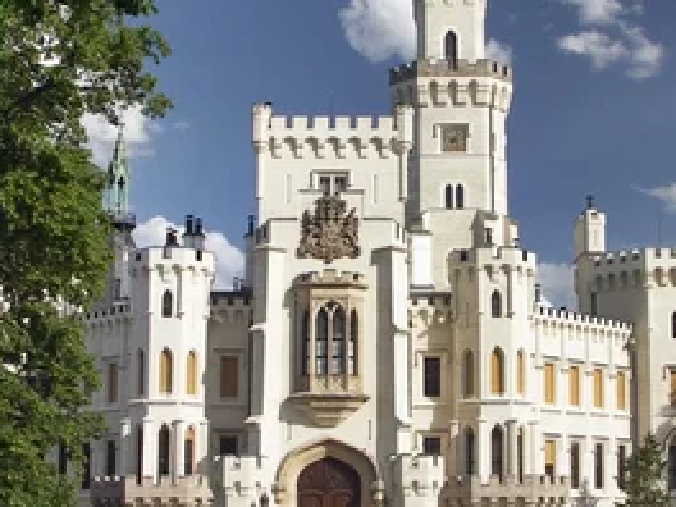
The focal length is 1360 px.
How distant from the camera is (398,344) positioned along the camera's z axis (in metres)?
56.6

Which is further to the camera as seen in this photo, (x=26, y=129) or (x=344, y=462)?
(x=344, y=462)

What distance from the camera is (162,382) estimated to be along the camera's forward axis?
5889 cm

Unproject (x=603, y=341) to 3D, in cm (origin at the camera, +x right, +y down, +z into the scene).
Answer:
(1307, 436, 6656)

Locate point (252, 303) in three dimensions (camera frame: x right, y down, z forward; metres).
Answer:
(-3.78, 2.22, 60.05)

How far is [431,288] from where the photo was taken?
2542 inches

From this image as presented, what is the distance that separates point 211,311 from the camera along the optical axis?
6074cm

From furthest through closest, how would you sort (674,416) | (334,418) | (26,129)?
(674,416) → (334,418) → (26,129)

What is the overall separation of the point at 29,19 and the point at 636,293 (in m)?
55.7

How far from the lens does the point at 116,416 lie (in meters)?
62.1

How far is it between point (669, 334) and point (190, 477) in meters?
25.4

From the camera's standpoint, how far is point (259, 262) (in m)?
57.7

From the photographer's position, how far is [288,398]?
186ft

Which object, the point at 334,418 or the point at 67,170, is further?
the point at 334,418

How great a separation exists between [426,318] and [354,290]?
5.51m

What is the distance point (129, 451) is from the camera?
195 feet

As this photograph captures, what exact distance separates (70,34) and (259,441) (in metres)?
28.6

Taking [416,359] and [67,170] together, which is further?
[416,359]

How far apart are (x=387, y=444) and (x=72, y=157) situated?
2818cm

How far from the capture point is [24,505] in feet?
104

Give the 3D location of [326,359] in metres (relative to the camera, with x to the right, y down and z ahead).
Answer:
(-0.48, 4.46, 56.75)

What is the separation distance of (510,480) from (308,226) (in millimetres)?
13787

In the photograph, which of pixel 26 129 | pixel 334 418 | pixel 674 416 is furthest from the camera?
pixel 674 416
